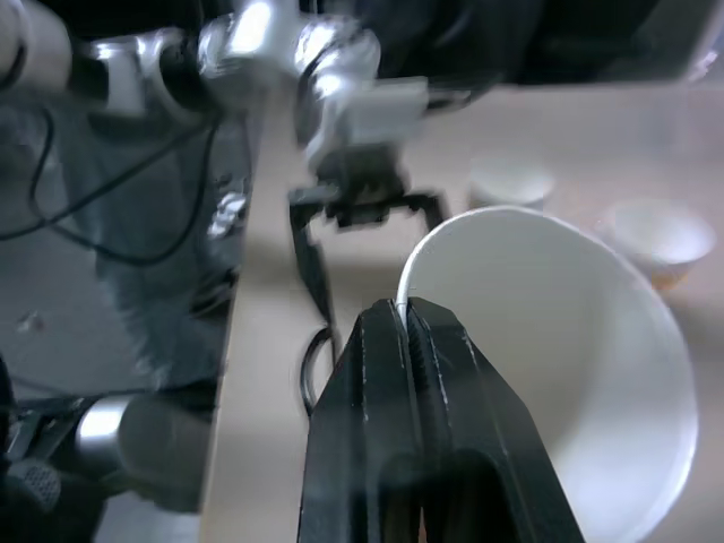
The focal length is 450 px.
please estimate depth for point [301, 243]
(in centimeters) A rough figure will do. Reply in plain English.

The range from the camera to point [301, 243] is 26 centimeters.

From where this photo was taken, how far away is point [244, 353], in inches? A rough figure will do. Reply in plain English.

Along the camera's viewing axis, point [244, 353] is 14 inches out.

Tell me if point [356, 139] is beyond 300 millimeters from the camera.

no

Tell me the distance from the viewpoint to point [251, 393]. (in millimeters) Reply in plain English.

Point [251, 393] sits 325 millimeters from the camera.

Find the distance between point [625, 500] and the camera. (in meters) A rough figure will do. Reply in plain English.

Seen from the camera, point [625, 500] lies at a depth of 0.10 meters.

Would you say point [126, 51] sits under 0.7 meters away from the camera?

yes

